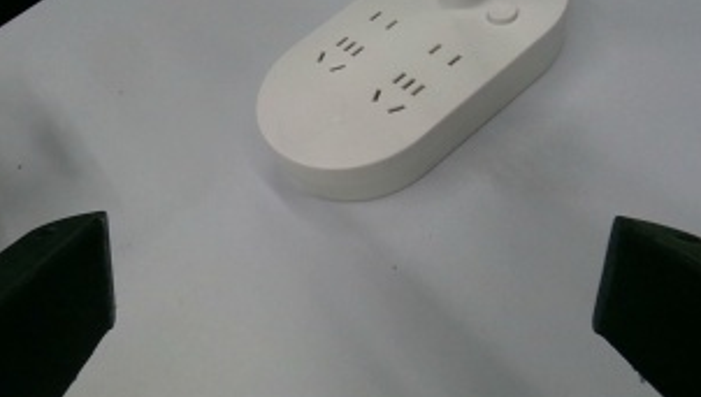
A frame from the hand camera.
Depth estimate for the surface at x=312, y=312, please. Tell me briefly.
Roughly 9 inches from the viewpoint.
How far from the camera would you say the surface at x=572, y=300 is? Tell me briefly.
Roughly 8 inches from the viewpoint.
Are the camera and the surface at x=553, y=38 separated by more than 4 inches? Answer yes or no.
yes
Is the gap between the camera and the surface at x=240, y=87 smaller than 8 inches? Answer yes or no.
no
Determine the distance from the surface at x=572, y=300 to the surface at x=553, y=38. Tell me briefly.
About 5 inches, straight-line.
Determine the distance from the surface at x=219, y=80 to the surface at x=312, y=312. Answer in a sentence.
They're about 7 inches apart.
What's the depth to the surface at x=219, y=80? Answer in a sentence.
It's roughly 13 inches from the lens.
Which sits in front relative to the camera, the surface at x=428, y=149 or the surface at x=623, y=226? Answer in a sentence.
The closer one is the surface at x=623, y=226.
